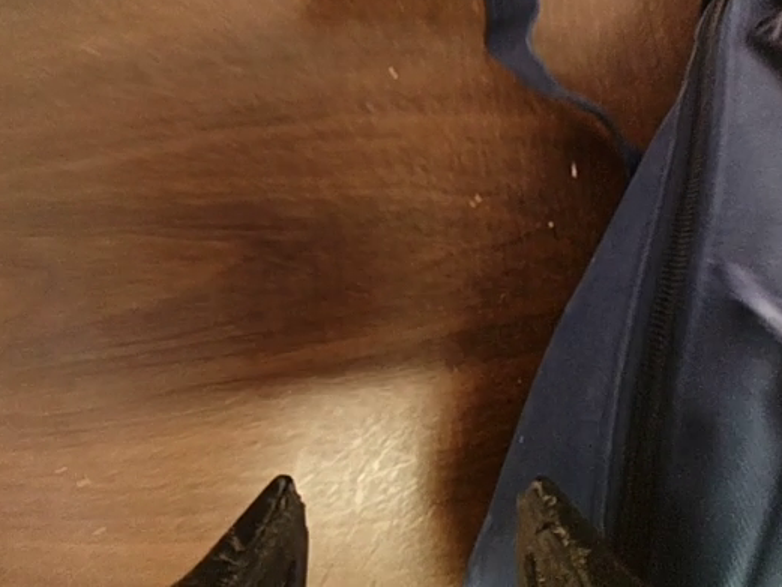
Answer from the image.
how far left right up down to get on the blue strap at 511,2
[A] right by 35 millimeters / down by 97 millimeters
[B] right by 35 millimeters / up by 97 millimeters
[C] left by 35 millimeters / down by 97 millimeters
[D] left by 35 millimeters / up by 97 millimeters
B
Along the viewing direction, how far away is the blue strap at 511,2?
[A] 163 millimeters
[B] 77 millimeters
A
